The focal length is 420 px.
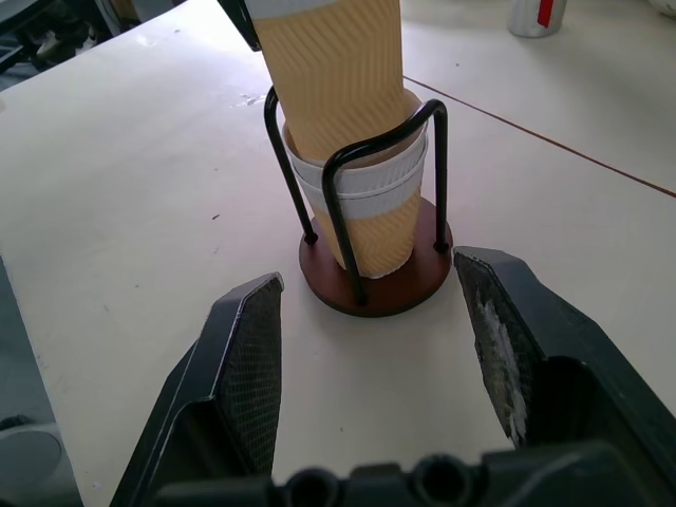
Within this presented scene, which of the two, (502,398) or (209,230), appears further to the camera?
(209,230)

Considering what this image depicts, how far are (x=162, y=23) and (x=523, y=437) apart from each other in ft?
2.31

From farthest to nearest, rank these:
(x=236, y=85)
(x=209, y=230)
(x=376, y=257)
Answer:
(x=236, y=85) > (x=209, y=230) > (x=376, y=257)

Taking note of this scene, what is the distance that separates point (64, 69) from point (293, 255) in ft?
1.59

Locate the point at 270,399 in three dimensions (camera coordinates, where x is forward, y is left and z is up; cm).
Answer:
(8.4, 1.3, -3.0)

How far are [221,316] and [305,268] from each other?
198mm

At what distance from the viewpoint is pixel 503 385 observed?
0.242 feet

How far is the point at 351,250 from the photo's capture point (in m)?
0.22

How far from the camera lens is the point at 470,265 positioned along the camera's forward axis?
88mm

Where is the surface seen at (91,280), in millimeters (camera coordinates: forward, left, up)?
(311, 182, -20)

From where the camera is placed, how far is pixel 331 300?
0.833 feet

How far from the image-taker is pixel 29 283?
1.048 feet

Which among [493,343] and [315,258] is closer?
[493,343]

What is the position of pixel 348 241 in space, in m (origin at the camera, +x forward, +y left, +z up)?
(0.217, -0.008, 0.006)

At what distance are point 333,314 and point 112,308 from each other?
160 millimetres

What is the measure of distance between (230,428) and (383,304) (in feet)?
0.62

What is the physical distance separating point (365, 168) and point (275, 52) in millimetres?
60

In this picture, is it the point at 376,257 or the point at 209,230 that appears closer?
the point at 376,257

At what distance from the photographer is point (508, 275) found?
7.5 cm

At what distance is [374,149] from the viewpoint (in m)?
0.17

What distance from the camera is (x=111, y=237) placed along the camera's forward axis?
0.34m

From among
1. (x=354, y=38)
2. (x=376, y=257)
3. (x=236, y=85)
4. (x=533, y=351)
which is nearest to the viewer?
(x=533, y=351)

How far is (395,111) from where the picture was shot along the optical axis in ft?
0.59
